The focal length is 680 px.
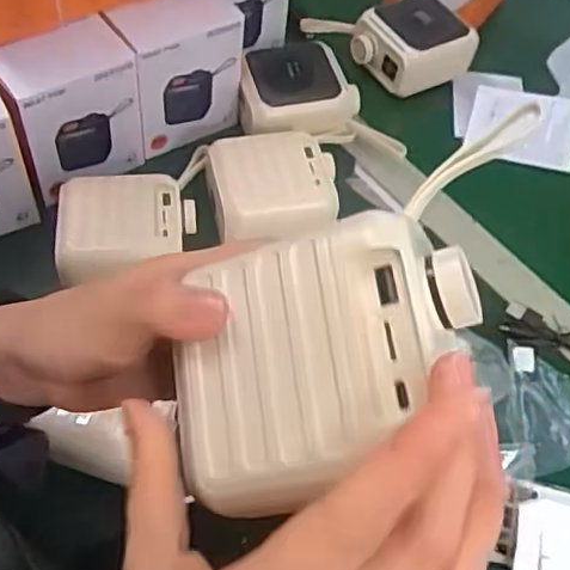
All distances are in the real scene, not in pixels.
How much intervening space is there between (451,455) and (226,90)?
0.499 m

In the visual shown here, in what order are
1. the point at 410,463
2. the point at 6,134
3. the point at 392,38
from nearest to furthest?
the point at 410,463 → the point at 6,134 → the point at 392,38

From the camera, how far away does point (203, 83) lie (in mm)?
581

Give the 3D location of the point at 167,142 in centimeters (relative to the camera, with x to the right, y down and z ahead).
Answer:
(-10.4, -12.5, 60.3)

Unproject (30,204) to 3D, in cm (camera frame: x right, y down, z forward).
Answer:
(-20.2, -6.4, 53.2)

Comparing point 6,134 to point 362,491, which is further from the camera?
point 6,134

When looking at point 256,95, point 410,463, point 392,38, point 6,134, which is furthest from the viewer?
point 392,38

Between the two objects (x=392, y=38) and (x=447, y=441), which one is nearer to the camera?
(x=447, y=441)

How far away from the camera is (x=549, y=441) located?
18.73 inches

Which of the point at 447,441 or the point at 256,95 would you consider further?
the point at 256,95

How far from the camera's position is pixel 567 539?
43.1 centimetres

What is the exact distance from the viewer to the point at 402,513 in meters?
0.161

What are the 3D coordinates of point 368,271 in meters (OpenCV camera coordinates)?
(0.026, -0.004, 0.214)

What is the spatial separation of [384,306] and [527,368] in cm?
32.2

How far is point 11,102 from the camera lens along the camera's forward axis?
0.472 metres

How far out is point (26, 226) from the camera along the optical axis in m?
0.542

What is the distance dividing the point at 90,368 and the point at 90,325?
0.061 feet

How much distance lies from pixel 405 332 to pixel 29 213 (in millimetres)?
415

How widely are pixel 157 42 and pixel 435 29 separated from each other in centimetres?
29.5

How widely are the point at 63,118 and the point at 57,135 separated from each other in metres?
0.016

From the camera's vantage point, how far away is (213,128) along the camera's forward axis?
624 mm

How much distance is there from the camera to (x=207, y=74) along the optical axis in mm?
576

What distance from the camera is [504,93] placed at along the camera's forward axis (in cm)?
69.5
